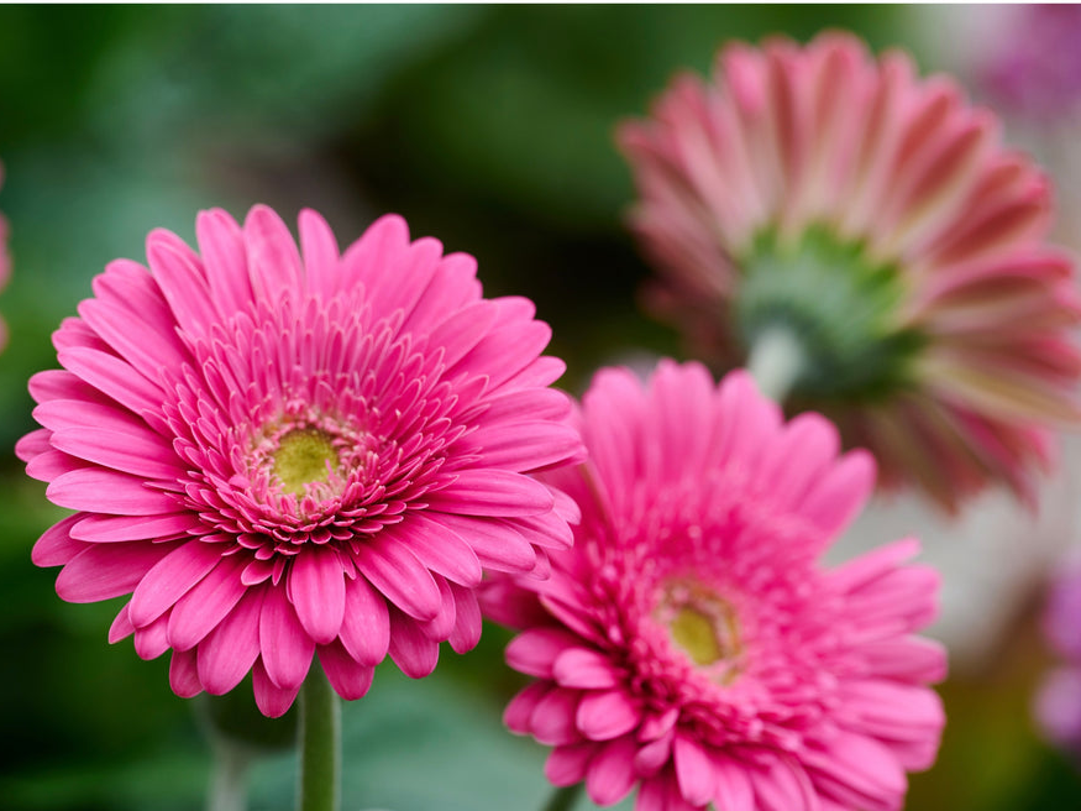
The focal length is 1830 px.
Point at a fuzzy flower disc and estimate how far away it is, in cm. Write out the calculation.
Position in the image: (295, 453)
Edges: (27, 462), (573, 437)
Size in pixels = sqrt((573 - 27)^2 + (462 - 437)^2) = 547 px
Physical size ≈ 8.3 cm
Depth = focal length * physical size / size in pixels = 1830 * 8.3 / 547 = 27.8 cm
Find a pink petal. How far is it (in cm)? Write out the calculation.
Position in the image: (492, 495)
Edges: (429, 493), (549, 495)
Size in pixels = sqrt((549 - 429)^2 + (495 - 493)^2) = 120 px
Physical size ≈ 1.8 cm
Depth = focal length * physical size / size in pixels = 1830 * 1.8 / 120 = 27.4 cm
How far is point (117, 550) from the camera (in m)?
0.270
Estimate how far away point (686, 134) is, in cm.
40.8
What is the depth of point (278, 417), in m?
0.295
